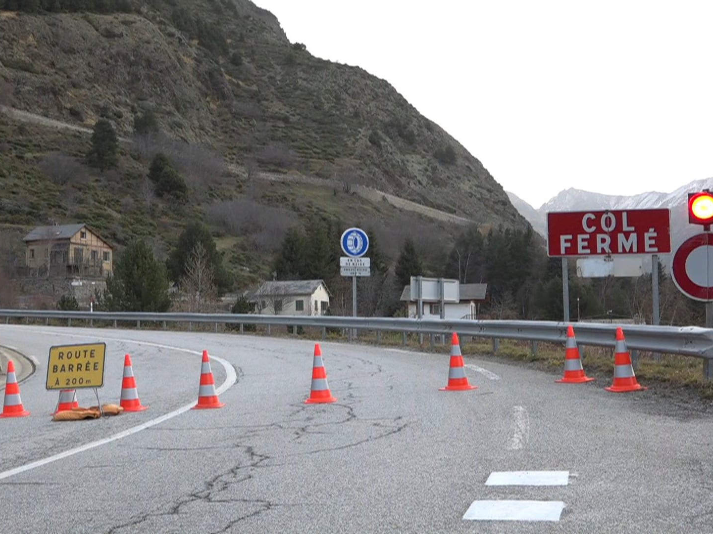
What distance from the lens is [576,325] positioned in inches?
588

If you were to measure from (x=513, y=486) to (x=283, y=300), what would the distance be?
59139mm

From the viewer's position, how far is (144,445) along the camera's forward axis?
854cm

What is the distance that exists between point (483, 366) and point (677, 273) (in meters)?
5.82

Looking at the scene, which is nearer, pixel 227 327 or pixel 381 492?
pixel 381 492

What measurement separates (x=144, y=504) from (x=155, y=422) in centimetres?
433

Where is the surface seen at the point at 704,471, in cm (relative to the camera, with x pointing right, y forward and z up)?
(235, 631, -138)

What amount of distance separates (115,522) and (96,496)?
869mm

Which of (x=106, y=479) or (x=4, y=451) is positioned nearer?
(x=106, y=479)

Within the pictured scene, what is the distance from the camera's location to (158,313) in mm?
38288

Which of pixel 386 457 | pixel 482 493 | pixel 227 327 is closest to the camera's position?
pixel 482 493

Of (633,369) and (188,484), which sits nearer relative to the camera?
(188,484)

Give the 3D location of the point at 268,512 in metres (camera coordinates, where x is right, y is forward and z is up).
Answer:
(-0.53, 5.63, -1.49)

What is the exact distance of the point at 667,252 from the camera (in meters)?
14.6

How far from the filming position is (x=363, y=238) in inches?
1023

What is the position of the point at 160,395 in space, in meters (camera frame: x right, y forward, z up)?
(-2.83, 13.42, -1.87)

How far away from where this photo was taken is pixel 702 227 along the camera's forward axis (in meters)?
11.0

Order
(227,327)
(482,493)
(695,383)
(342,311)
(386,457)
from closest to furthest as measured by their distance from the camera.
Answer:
(482,493) < (386,457) < (695,383) < (227,327) < (342,311)

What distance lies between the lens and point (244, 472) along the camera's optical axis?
22.9ft

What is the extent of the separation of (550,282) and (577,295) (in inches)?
300

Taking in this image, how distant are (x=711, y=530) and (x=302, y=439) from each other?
4.41m

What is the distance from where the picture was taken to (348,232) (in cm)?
2555

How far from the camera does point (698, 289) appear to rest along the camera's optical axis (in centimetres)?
1068
